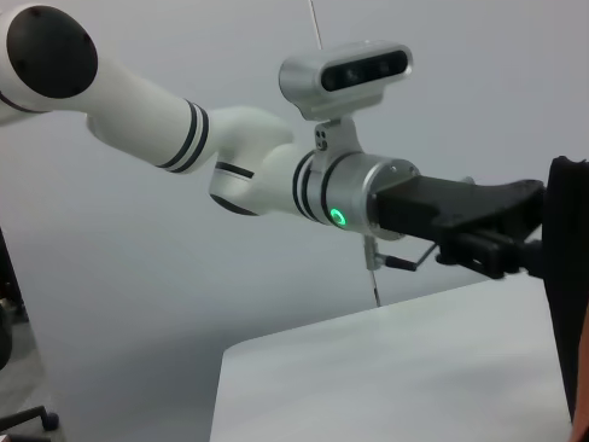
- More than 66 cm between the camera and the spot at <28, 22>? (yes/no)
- No
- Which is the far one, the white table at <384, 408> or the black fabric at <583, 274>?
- The white table
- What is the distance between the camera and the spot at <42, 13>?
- 50.0 cm
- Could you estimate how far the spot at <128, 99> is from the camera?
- 55.6 cm
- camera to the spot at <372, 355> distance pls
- 71.2 cm
